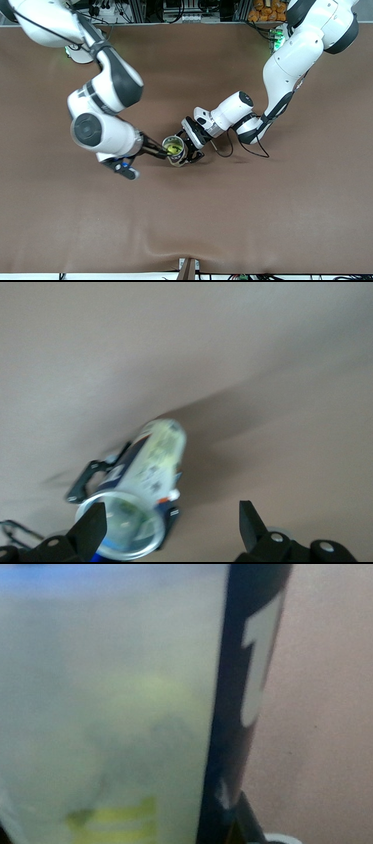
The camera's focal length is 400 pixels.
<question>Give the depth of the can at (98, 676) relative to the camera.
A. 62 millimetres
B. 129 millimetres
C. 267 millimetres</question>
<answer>A</answer>
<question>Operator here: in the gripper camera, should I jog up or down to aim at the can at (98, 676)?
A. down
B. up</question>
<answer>B</answer>
